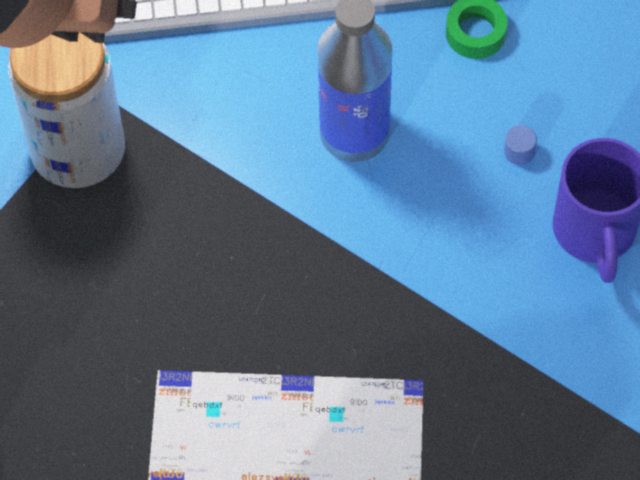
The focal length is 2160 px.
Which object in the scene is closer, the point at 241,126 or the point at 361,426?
the point at 361,426

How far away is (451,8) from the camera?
1841 millimetres

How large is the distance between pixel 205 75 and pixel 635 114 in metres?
0.364

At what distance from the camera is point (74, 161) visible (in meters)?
1.743

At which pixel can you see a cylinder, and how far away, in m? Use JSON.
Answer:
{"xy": [520, 145], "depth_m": 1.777}

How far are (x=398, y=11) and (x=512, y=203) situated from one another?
0.683ft

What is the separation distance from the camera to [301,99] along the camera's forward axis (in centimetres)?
182.5

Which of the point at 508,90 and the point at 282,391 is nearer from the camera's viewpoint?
the point at 282,391

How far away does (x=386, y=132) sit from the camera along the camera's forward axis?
1.785 m

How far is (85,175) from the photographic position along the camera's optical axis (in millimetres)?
1766

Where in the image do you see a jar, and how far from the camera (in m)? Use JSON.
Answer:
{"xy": [68, 109], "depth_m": 1.670}

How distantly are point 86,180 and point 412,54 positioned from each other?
0.300 metres

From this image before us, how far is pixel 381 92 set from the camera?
5.620 feet

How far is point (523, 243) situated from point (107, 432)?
370mm

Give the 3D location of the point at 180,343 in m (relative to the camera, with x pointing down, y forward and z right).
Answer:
(0.083, 1.724, -0.111)

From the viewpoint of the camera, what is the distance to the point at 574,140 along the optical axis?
180.4 cm

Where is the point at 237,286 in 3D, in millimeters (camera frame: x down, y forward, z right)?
(38, 1746, -67)

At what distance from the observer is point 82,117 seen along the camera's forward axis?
1.687 meters
